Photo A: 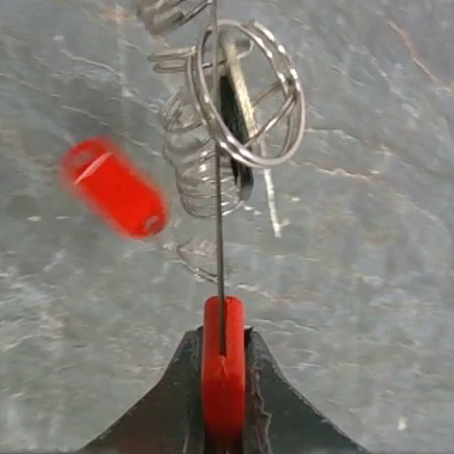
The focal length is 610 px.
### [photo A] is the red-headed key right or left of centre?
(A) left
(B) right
A

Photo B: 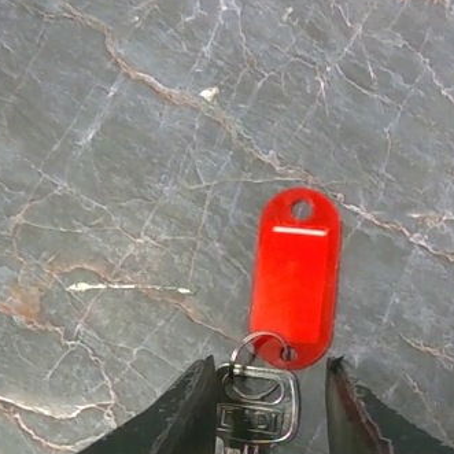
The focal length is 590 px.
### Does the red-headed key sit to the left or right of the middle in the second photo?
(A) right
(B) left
A

